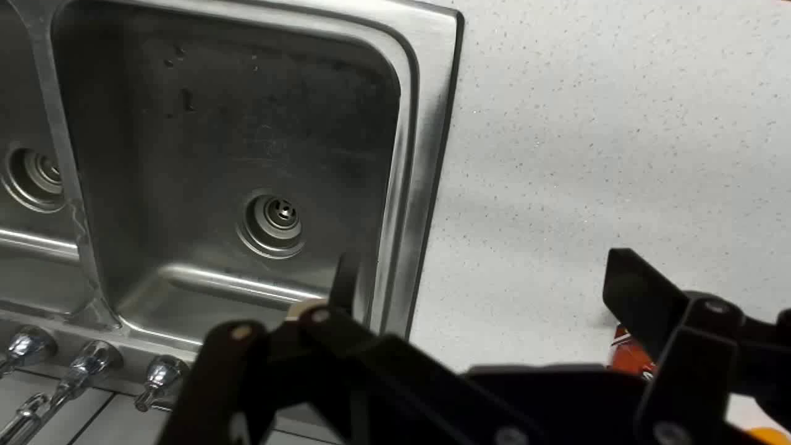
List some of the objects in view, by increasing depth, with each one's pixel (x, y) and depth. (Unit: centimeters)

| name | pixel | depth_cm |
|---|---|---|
| chrome faucet | [165, 375] | 61.4 |
| chrome faucet | [96, 358] | 62.6 |
| chrome faucet | [30, 345] | 62.7 |
| stainless steel sink | [172, 171] | 64.1 |

